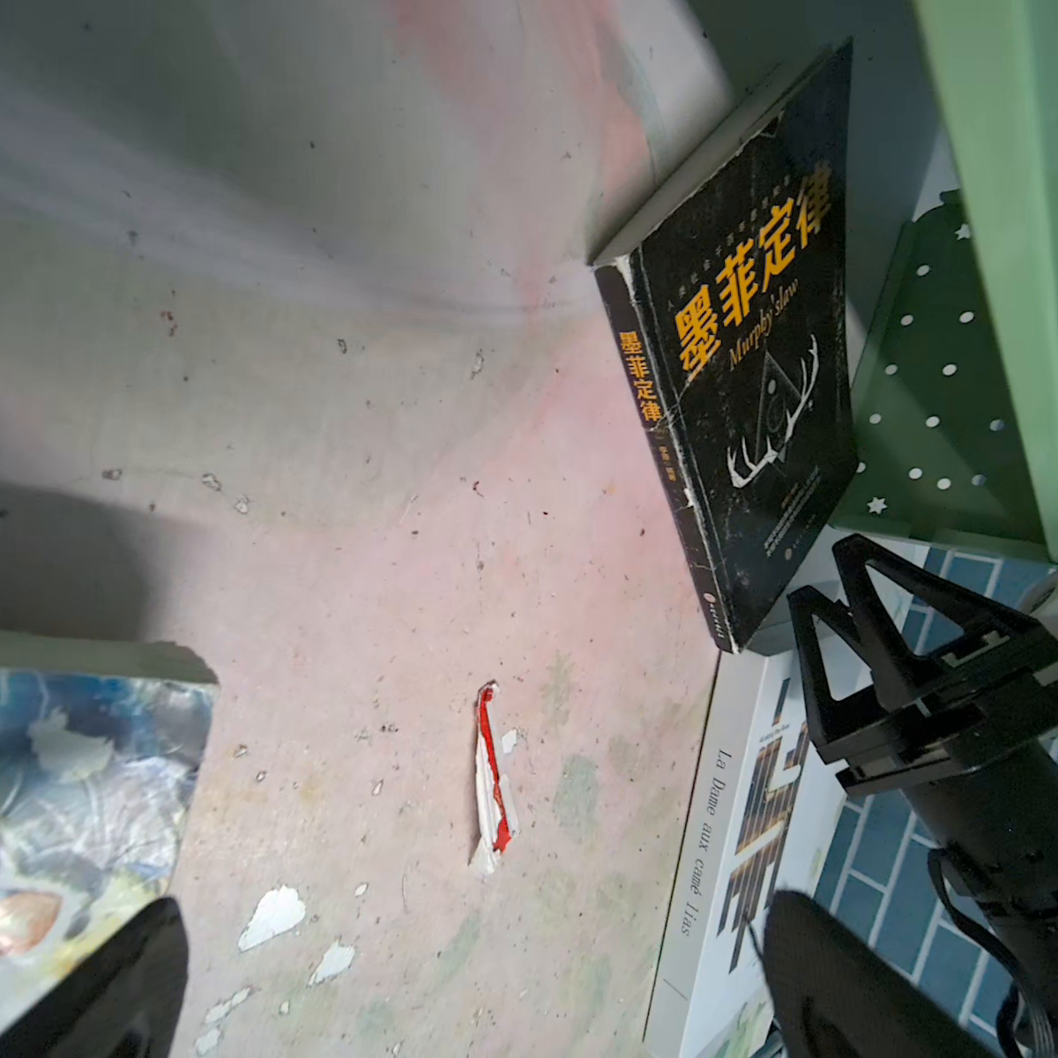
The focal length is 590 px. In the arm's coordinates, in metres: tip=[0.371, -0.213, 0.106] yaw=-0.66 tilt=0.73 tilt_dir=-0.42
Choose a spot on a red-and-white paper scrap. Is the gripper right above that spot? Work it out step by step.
Red-and-white paper scrap: pixel (493, 786)
Where the gripper would land: (241, 696)
Error right in the image: about 0.091 m
Error up in the image: about -0.067 m
Image right, in the arm's axes = (cos(yaw), sin(yaw)) = (cos(-0.66), sin(-0.66)) = (0.790, -0.613)
Image up, in the arm's axes = (-sin(yaw), cos(yaw)) = (0.613, 0.790)
Move = error right * image right + error up * image up = 0.091 * (0.790, -0.613) + (-0.067) * (0.613, 0.790) = (0.031, -0.109) m
New position = tip + move = (0.371, -0.213) + (0.031, -0.109) = (0.402, -0.322) m
Length of the move = sqrt(0.031^2 + (-0.109)^2) = 0.113 m
Lined up (within 0.02 m)? 0.113 >= 0.02, so no
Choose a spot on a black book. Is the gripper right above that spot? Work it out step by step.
Black book: pixel (757, 368)
Where the gripper would land: (241, 696)
Error right in the image: about 0.236 m
Error up in the image: about 0.082 m
Image right, in the arm's axes = (cos(yaw), sin(yaw)) = (cos(-0.66), sin(-0.66)) = (0.790, -0.613)
Image up, in the arm's axes = (-sin(yaw), cos(yaw)) = (0.613, 0.790)
Move = error right * image right + error up * image up = 0.236 * (0.790, -0.613) + 0.082 * (0.613, 0.790) = (0.237, -0.080) m
New position = tip + move = (0.371, -0.213) + (0.237, -0.080) = (0.608, -0.293) m
Length of the move = sqrt(0.237^2 + (-0.080)^2) = 0.250 m
Lined up (within 0.02 m)? 0.250 >= 0.02, so no
